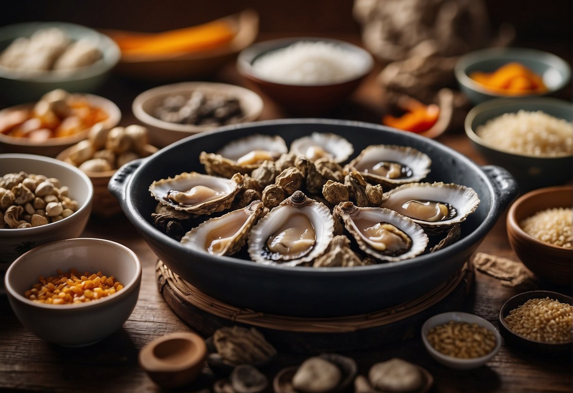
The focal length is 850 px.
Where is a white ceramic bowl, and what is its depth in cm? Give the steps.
Location: (74, 314)
Edges: (10, 302), (140, 279)
Span in the image = sqrt((140 - 10)^2 + (302 - 279)^2) = 132 px
Real span: about 10.4 cm
Distance from the camera = focal length * real span / span in the image = 850 * 10.4 / 132 = 67.0 cm
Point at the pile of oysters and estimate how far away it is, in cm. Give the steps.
Location: (312, 204)
Edges: (151, 194), (476, 206)
Span in the image = sqrt((476 - 151)^2 + (206 - 194)^2) = 325 px
Real span: about 28.0 cm
Distance from the camera = focal length * real span / span in the image = 850 * 28.0 / 325 = 73.2 cm
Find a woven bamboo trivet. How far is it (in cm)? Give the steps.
Location: (309, 322)
Edges: (172, 306), (463, 297)
Span in the image = sqrt((463 - 172)^2 + (306 - 297)^2) = 291 px
Real span: about 23.4 cm
Distance from the camera = focal length * real span / span in the image = 850 * 23.4 / 291 = 68.4 cm
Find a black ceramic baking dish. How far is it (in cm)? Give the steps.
Location: (303, 279)
Edges: (129, 218), (487, 230)
Span in the image = sqrt((487 - 129)^2 + (230 - 218)^2) = 358 px
Real span: about 28.0 cm
Distance from the camera = focal length * real span / span in the image = 850 * 28.0 / 358 = 66.5 cm
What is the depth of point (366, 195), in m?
0.741
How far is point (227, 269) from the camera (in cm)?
63.8
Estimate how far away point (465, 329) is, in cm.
67.5
